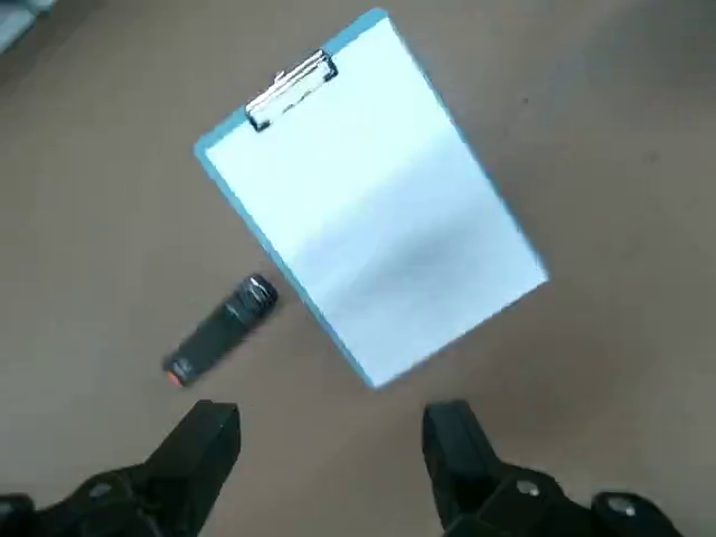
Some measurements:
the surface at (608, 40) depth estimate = 39.4 cm.
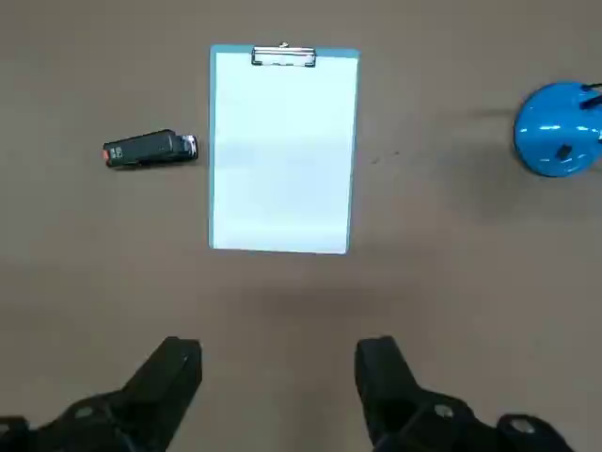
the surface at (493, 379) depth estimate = 60.8 cm.
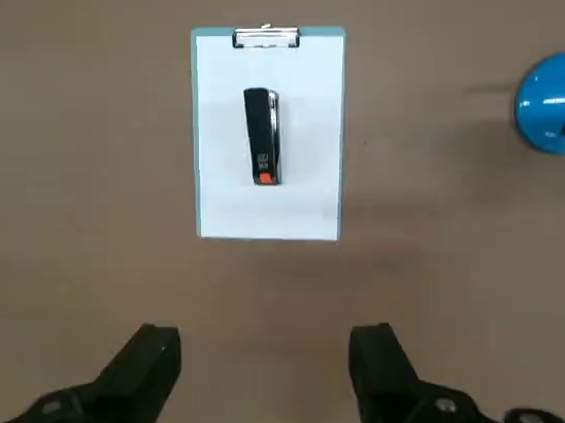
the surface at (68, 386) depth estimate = 69.9 cm.
